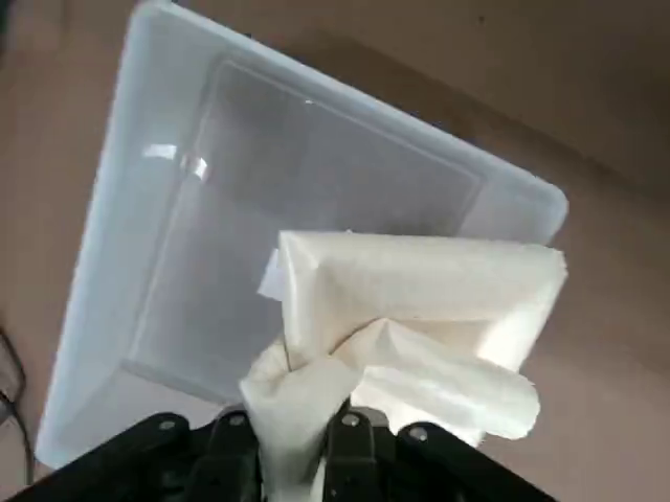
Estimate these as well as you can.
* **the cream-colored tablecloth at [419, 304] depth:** 17.1 centimeters
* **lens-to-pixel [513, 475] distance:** 8.7 centimeters
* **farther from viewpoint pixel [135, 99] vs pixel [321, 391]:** pixel [135, 99]
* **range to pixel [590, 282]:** 33.7 centimeters
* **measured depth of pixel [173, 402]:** 37.8 centimeters
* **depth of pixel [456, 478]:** 8.6 centimeters
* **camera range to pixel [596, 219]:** 31.8 centimeters
